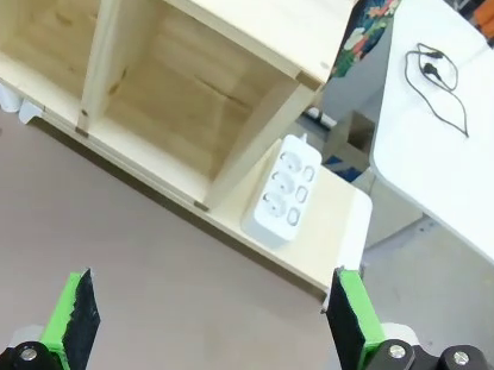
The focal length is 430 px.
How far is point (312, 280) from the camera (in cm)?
59.8
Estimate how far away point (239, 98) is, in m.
0.658
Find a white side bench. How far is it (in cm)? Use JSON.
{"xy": [442, 165], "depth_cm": 96.8}
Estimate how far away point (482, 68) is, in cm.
138.6
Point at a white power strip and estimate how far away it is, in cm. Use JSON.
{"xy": [287, 199], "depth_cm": 59.7}
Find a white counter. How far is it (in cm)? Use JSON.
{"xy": [466, 176], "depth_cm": 98.7}
